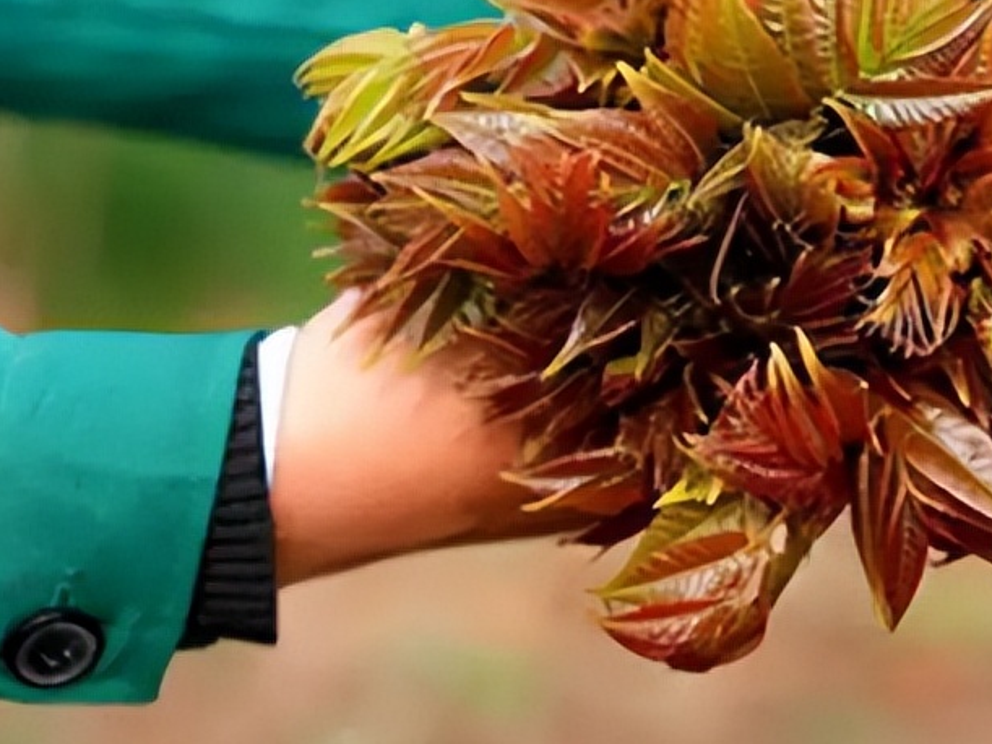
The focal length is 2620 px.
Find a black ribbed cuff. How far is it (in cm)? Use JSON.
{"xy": [239, 532], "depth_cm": 82.6}
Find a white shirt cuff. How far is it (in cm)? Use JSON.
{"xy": [273, 390], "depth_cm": 83.9}
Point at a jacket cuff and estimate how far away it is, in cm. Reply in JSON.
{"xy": [85, 515], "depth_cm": 81.3}
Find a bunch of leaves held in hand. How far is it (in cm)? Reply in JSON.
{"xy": [851, 171], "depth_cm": 77.9}
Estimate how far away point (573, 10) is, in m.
0.82
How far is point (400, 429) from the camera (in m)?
0.83
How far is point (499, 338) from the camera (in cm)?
81.0
